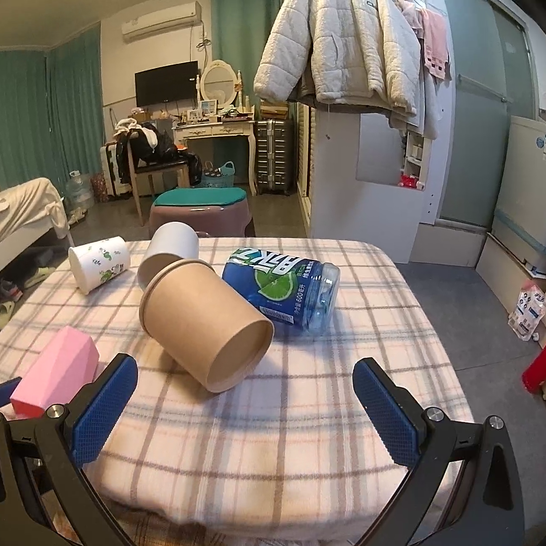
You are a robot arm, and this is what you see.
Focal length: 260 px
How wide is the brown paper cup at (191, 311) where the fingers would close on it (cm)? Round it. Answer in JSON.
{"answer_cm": 7}
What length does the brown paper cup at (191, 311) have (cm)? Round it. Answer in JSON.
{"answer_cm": 11}
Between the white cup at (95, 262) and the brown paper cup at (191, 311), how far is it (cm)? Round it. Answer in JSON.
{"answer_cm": 21}
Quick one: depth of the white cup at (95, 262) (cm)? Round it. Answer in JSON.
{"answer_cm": 31}
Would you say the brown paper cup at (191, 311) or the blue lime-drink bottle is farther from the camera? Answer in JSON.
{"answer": "blue lime-drink bottle"}
